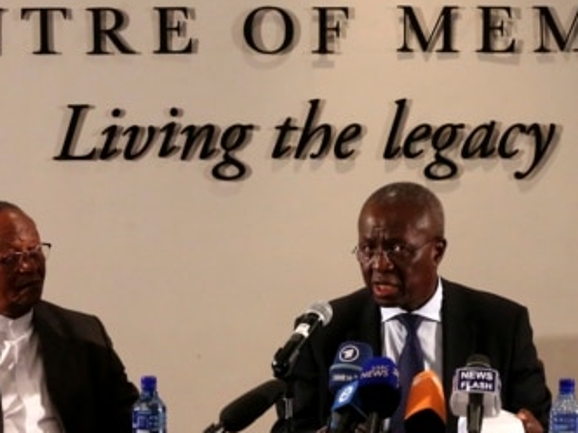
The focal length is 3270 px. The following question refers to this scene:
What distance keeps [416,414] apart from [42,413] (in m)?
2.81

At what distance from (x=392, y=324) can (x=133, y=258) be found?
1838 mm

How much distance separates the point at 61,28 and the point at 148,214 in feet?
2.20

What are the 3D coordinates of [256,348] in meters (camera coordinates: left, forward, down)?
(0.11, 10.77, 0.44)

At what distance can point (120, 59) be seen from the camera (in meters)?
10.6

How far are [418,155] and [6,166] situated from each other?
1.35 m

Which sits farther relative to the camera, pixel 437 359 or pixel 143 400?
pixel 437 359

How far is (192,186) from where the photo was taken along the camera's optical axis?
10696mm

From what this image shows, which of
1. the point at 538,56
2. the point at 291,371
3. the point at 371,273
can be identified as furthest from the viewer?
the point at 538,56

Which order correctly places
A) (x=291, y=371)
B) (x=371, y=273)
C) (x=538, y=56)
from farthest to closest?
(x=538, y=56)
(x=371, y=273)
(x=291, y=371)

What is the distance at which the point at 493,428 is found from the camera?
768cm

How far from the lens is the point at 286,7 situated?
10.6 m

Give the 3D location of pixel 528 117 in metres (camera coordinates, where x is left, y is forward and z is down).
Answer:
(-0.77, 10.48, -0.32)

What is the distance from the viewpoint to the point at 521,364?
8.95 meters

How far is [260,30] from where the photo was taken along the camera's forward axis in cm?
1059

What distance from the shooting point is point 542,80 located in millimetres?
10475

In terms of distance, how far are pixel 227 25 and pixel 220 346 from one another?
106 centimetres

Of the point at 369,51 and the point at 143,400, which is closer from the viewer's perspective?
the point at 143,400

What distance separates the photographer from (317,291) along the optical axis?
10690 millimetres

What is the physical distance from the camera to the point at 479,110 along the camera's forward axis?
10.5 metres

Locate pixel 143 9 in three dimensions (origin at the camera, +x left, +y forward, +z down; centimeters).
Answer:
(47, 1062, -67)

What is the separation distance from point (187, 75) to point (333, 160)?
1.81ft
